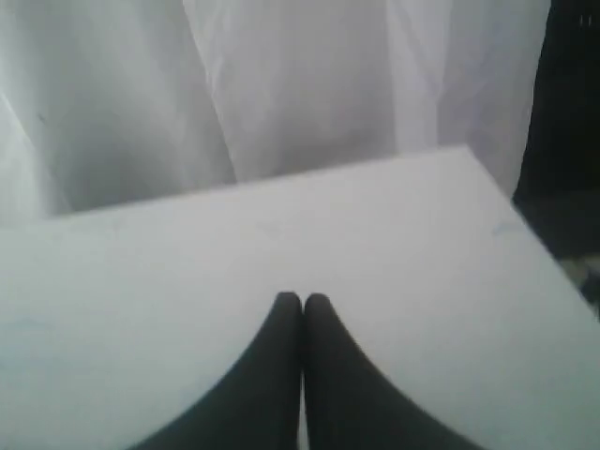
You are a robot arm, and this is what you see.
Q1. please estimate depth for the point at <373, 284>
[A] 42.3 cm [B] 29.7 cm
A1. A

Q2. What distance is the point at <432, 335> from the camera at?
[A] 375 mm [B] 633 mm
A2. A

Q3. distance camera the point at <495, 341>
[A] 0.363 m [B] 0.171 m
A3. A

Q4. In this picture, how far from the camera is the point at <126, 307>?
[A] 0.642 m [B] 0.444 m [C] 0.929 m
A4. B

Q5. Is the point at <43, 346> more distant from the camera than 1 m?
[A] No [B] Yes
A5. A

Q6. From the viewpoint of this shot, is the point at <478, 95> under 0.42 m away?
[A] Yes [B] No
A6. B

